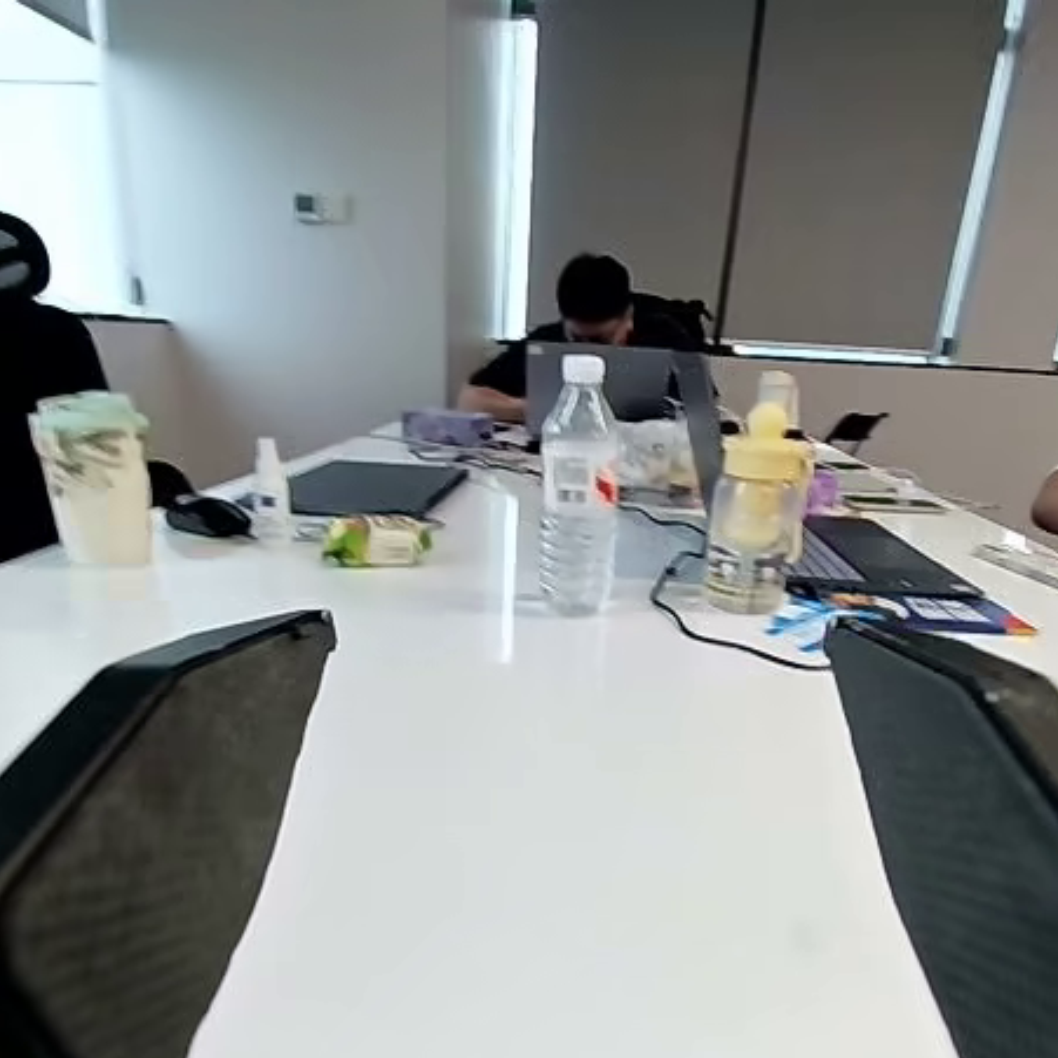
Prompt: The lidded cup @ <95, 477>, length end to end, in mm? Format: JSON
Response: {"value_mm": 162}

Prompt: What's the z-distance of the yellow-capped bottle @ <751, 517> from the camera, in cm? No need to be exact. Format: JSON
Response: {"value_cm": 66}

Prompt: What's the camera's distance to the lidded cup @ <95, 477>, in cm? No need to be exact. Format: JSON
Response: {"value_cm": 65}

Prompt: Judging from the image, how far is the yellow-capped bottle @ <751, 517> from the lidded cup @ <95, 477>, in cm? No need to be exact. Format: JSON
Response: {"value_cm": 60}

